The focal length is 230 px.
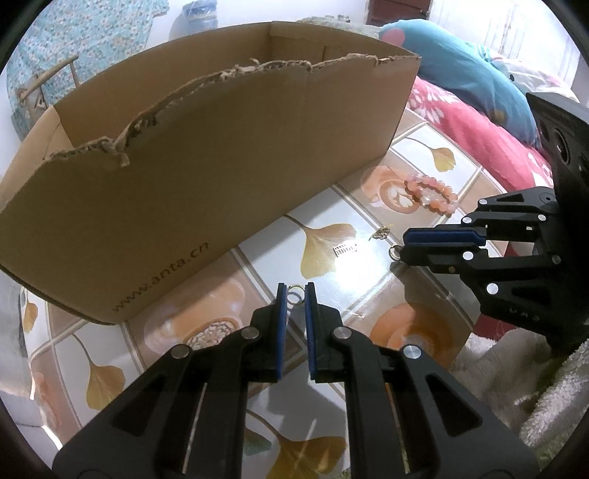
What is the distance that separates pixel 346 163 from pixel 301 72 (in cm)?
10.5

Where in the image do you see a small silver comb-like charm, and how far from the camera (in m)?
(345, 250), 0.156 m

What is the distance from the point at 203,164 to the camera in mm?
84

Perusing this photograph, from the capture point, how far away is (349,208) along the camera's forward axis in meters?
0.17

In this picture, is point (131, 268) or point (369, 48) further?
point (369, 48)

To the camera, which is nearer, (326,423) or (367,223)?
(326,423)

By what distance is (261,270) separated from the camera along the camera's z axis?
0.14m

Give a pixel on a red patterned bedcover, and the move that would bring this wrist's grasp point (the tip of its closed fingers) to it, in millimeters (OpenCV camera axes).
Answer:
(479, 133), offset (288, -196, 112)

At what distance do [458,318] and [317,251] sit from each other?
12.0 cm

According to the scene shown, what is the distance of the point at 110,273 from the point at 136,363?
0.07 metres

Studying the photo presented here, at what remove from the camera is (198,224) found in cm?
10.9

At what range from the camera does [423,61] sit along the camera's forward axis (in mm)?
322

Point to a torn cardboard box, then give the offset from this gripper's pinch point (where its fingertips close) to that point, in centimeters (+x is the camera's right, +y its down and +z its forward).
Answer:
[221,166], offset (-3.3, -6.5, -3.9)

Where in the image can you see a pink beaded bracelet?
[431,195]

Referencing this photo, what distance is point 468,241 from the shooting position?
0.372ft

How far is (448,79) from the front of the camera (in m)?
0.31

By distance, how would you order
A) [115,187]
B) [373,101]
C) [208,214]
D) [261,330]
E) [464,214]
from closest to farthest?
1. [115,187]
2. [261,330]
3. [208,214]
4. [373,101]
5. [464,214]

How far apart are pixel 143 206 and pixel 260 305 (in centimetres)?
8.7

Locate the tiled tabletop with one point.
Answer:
[368,284]

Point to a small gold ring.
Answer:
(293, 296)

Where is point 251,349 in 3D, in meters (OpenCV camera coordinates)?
(-0.017, 0.041, 0.074)

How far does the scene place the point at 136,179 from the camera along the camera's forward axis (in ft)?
0.21

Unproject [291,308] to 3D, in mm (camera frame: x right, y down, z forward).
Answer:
(-3, 44, 132)
